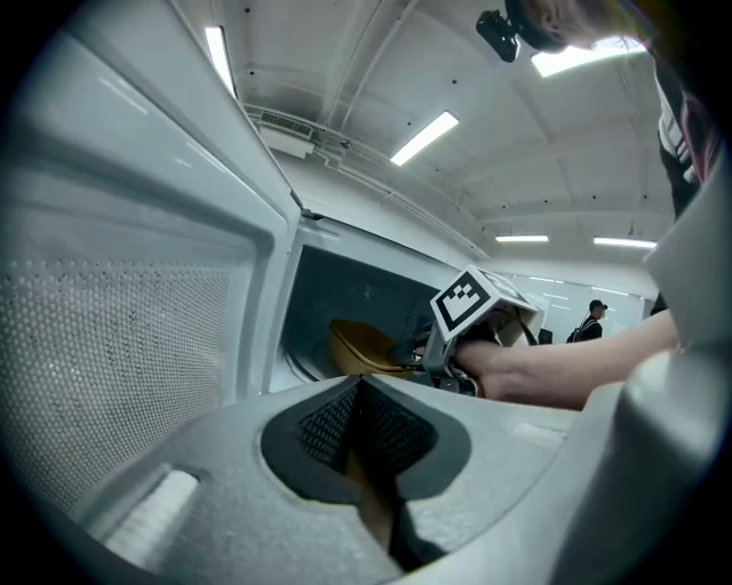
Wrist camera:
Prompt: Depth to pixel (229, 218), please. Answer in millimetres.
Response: 64

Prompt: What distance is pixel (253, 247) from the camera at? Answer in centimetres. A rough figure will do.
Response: 10

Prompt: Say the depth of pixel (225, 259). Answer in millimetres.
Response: 80

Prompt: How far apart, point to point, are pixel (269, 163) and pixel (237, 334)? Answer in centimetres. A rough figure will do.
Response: 12

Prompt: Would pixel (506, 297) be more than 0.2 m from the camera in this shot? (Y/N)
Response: N

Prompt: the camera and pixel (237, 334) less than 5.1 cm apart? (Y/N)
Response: N

